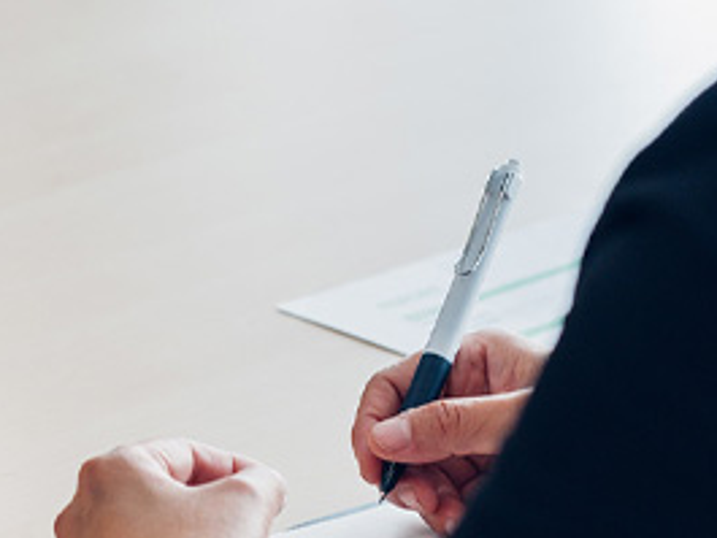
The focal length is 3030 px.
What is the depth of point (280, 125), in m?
1.64
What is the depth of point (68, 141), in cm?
161.2
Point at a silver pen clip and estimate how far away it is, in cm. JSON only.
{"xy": [491, 214], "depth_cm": 124.8}
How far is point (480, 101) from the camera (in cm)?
169.4
